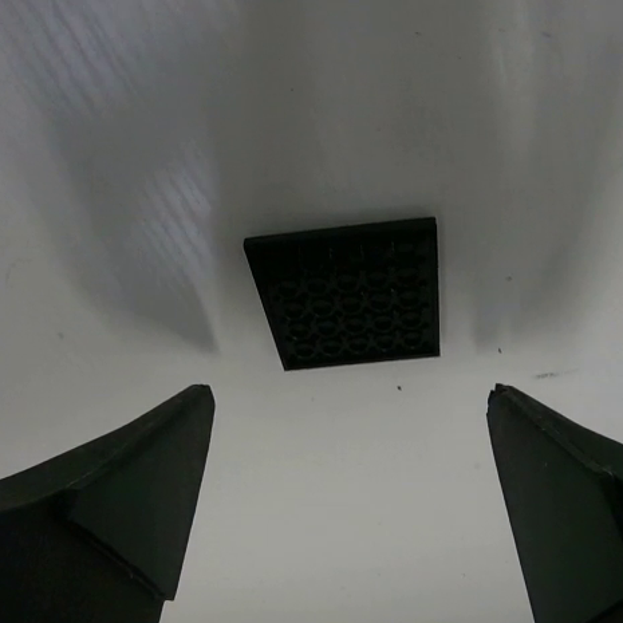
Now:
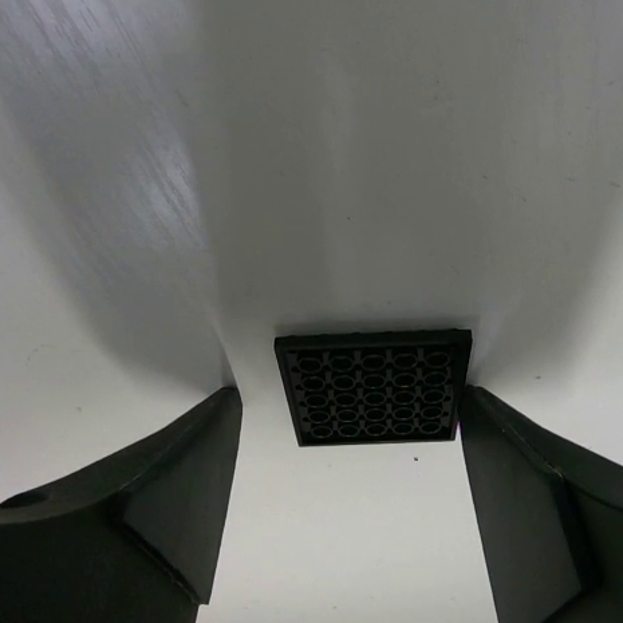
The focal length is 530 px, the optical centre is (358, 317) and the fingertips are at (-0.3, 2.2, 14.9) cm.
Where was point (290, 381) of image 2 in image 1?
[266, 291]
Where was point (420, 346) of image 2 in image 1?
[388, 239]
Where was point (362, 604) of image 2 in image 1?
[373, 584]
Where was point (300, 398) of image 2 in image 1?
[279, 312]
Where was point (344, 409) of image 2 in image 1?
[324, 321]
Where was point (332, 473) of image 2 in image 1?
[320, 405]
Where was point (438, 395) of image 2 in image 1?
[415, 300]
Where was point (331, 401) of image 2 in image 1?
[310, 313]
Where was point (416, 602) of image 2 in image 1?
[429, 579]
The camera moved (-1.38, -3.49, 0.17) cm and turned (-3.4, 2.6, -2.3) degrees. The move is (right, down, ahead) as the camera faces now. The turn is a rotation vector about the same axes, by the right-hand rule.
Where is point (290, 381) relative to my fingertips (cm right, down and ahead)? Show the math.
Same point in image 1: (266, 291)
Lens distortion: small
Without the rotation = (266, 291) rotated by (3.4, -2.6, 2.3) degrees = (242, 255)
Disparity in y = 255 − 381 = -126 px
Pixels from centre = 255 − 317 = -62 px
Depth = (focal length × move down − pixels from centre × move ahead) / disparity = (530 × (-3.49) − (-62) × 0.17) / (-126) = (-1849.7 − (-10.54)) / (-126) = -1839.16 / (-126) = 14.6 cm
Right of the camera = (x − centre x) × depth / focal length = (290 − 358) × 14.6 / 530 = -1.9 cm
Down from the camera = (y − centre y) × depth / focal length = (381 − 317) × 14.6 / 530 = 1.8 cm
Offset = (right, down, depth) − fingertips = (-1.9, 1.8, 14.6) − (-0.3, 2.2, 14.9) = (-1.6, -0.4, -0.3) cm
Is that point where the fingertips would close? yes
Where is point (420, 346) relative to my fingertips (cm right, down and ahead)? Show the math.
Same point in image 1: (388, 239)
Lens distortion: small
Without the rotation = (388, 239) rotated by (3.4, -2.6, 2.3) degrees = (368, 208)
Disparity in y = 208 − 346 = -138 px
Pixels from centre = 208 − 317 = -109 px
Depth = (focal length × move down − pixels from centre × move ahead) / disparity = (530 × (-3.49) − (-109) × 0.17) / (-138) = (-1849.7 − (-18.53)) / (-138) = -1831.17 / (-138) = 13.3 cm
Right of the camera = (x − centre x) × depth / focal length = (420 − 358) × 13.3 / 530 = 1.6 cm
Down from the camera = (y − centre y) × depth / focal length = (346 − 317) × 13.3 / 530 = 0.7 cm
Offset = (right, down, depth) − fingertips = (1.6, 0.7, 13.3) − (-0.3, 2.2, 14.9) = (1.9, -1.5, -1.6) cm
Is that point where the fingertips would close? no
